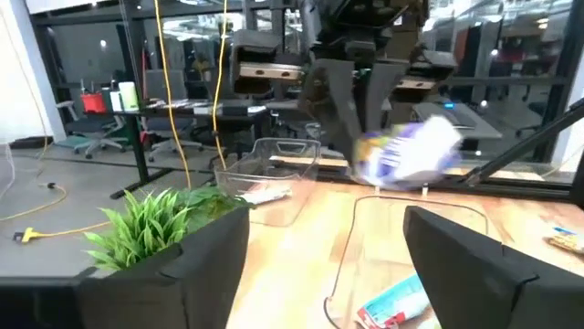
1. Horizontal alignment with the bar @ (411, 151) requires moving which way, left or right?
right
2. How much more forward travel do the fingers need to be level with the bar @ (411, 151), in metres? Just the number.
0.020
